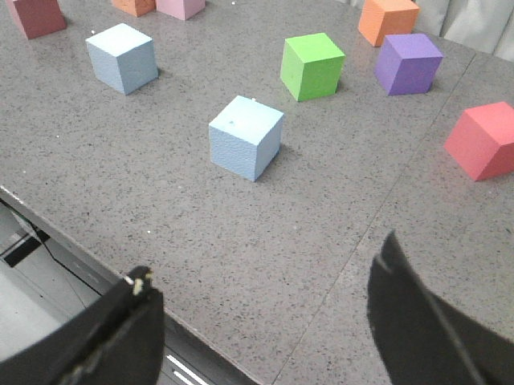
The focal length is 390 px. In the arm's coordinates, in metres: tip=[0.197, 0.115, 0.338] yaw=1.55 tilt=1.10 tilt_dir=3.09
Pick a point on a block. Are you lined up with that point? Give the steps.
Block: at (245, 132)
Going straight down, the gripper lands: below the image
Error right in the image ≈ -0.005 m
Error up in the image ≈ 0.262 m
Image right, in the arm's axes = (cos(yaw), sin(yaw)) = (cos(1.55), sin(1.55)) = (0.021, 1.000)
Image up, in the arm's axes = (-sin(yaw), cos(yaw)) = (-1.000, 0.021)
Move = error right × image right + error up × image up = -0.005 × (0.021, 1.000) + 0.262 × (-1.000, 0.021) = (-0.262, 0.001) m
Goal = tip + move = (0.197, 0.115) + (-0.262, 0.001) = (-0.065, 0.116) m
Distance to move = √((-0.262)² + 0.001²) = 0.262 m
Lined up (within 0.02 m)? 0.262 ≥ 0.02, so no
